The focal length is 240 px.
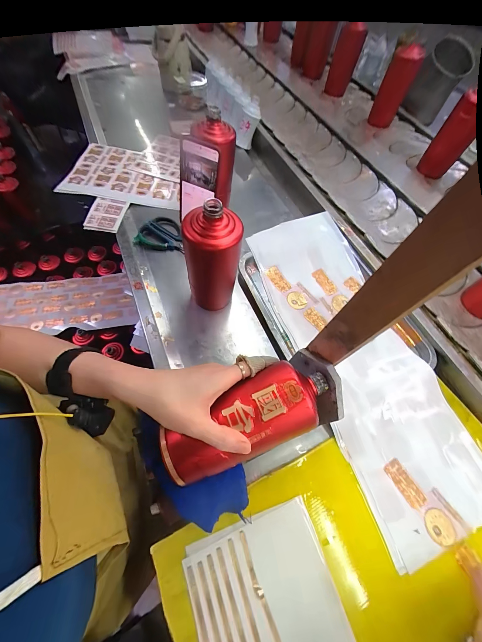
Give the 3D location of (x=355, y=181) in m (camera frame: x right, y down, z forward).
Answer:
(0.319, -0.388, 0.682)

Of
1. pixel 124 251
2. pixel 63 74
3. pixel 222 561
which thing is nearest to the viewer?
pixel 222 561

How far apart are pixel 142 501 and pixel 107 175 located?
2.277 ft

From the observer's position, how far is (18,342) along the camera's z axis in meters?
0.290

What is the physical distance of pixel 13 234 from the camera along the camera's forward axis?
39.37 inches

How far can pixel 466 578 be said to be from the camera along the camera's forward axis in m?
0.303

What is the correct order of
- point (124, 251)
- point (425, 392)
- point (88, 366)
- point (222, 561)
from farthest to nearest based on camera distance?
point (124, 251) > point (425, 392) > point (222, 561) > point (88, 366)

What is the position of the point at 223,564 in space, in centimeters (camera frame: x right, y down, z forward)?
(-2.1, 28.9, 29.1)

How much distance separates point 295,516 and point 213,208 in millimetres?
410

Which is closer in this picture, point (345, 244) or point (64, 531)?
point (64, 531)

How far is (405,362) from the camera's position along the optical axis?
428mm

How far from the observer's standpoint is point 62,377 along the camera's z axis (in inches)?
11.45

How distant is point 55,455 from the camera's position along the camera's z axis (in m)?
0.197

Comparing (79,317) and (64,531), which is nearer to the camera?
(64,531)

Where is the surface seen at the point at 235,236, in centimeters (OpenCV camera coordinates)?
(-0.7, -11.1, 32.3)

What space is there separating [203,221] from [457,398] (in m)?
0.514

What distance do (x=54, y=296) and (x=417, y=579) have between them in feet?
3.782

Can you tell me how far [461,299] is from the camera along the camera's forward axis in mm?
499

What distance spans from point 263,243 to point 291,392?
373 mm

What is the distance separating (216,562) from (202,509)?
71 mm

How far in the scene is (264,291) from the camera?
495 millimetres

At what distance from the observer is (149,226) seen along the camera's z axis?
529 mm

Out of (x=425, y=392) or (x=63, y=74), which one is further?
(x=63, y=74)
